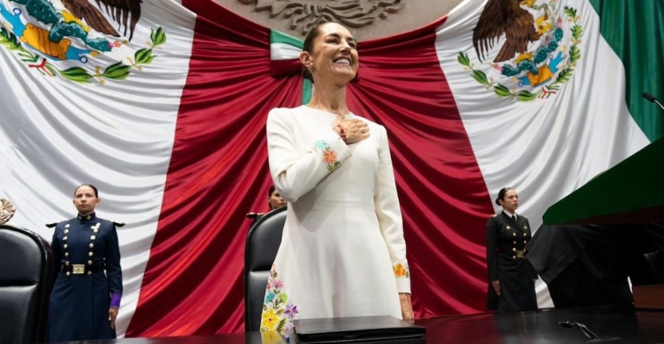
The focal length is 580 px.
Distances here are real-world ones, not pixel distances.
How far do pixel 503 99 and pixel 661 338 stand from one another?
14.7ft

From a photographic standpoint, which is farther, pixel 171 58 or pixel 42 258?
pixel 171 58

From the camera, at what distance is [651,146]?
0.76m

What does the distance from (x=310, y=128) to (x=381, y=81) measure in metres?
3.26

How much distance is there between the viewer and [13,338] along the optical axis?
110 cm

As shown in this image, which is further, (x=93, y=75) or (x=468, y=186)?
(x=468, y=186)

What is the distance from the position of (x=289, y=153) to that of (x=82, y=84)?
3094 mm

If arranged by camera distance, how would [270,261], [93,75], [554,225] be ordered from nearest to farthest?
1. [554,225]
2. [270,261]
3. [93,75]

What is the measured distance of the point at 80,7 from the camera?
3828mm

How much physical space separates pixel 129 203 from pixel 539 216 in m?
3.10

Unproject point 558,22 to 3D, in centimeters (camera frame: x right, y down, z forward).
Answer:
(191, -126, 492)

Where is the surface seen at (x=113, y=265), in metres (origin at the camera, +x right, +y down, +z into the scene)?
(-1.20, 0.51, 3.19)

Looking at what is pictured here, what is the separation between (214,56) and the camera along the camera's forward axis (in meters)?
4.12

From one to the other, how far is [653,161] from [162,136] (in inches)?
141

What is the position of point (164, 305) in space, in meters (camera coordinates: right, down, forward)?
(-1.08, 0.86, 3.74)

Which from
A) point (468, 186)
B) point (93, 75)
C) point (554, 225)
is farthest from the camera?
point (468, 186)

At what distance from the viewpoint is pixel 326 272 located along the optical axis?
3.48 ft

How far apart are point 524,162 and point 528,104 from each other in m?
0.50

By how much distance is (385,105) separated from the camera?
440 cm

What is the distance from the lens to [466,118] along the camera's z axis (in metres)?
4.66

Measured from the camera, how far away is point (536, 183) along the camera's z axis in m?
4.69

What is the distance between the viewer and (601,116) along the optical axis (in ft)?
16.0

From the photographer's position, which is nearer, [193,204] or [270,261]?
[270,261]
